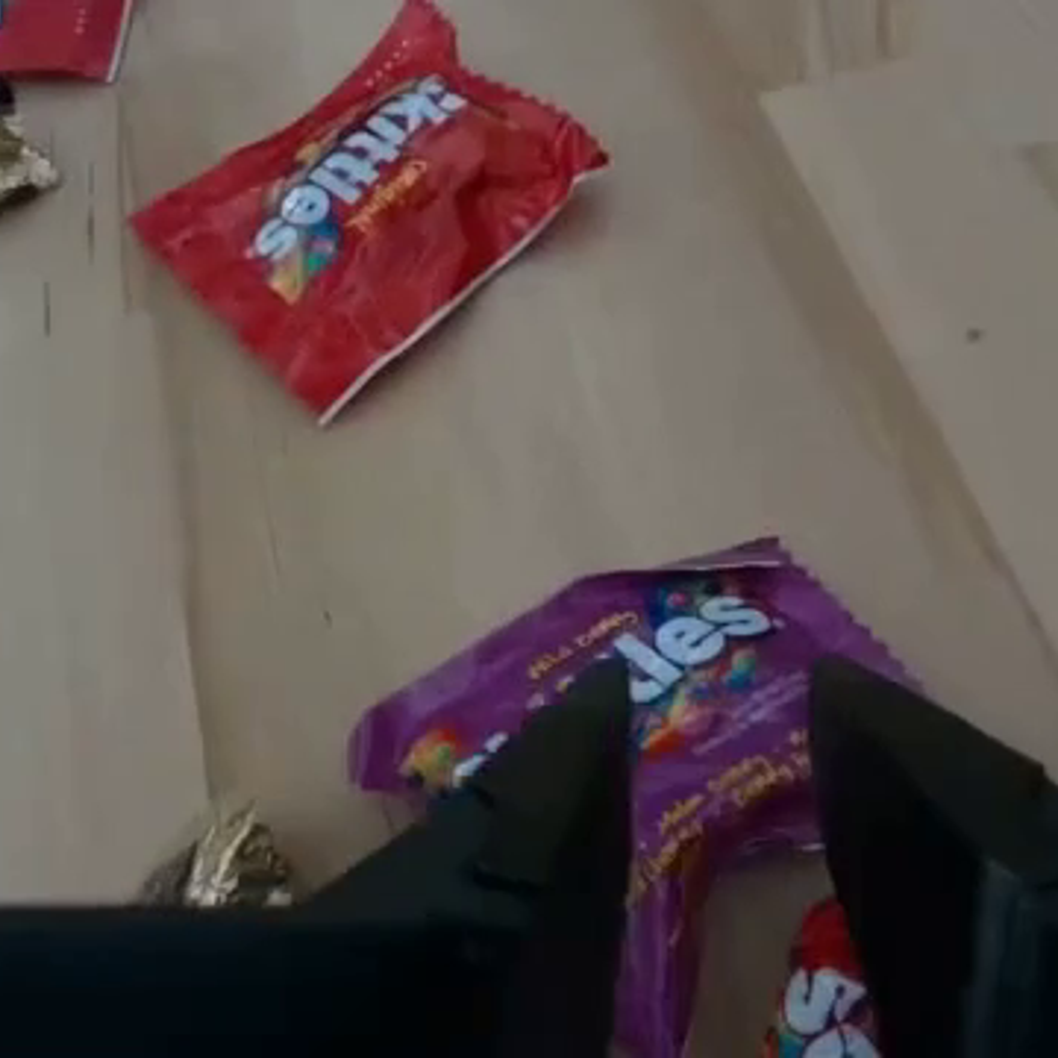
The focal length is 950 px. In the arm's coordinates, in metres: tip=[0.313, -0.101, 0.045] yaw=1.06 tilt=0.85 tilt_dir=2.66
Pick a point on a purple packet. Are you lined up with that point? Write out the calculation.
Purple packet: at (721, 621)
Spot straight below the gripper: (700, 762)
Gap right in the picture ≈ 0.005 m
Gap up in the picture ≈ 0.026 m
Picture right, in the arm's axes = (cos(yaw), sin(yaw)) = (cos(1.06), sin(1.06)) = (0.489, 0.872)
Picture up, in the arm's axes = (-sin(yaw), cos(yaw)) = (-0.872, 0.489)
Move = gap right × picture right + gap up × picture up = 0.005 × (0.489, 0.872) + 0.026 × (-0.872, 0.489) = (-0.020, 0.017) m
Target = tip + move = (0.313, -0.101) + (-0.020, 0.017) = (0.293, -0.084) m
Distance to move = √((-0.020)² + 0.017²) = 0.026 m
Lined up (within 0.02 m)? 0.026 ≥ 0.02, so no
